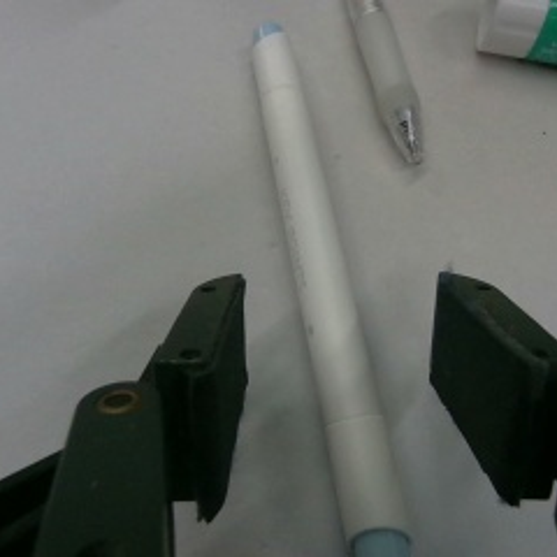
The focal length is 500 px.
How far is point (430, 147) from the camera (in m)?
0.145
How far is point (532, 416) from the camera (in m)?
0.068
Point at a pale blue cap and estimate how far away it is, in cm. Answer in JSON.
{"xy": [270, 29], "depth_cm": 15.4}
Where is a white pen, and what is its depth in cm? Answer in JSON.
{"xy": [363, 463], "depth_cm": 9.9}
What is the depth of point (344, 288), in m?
0.116
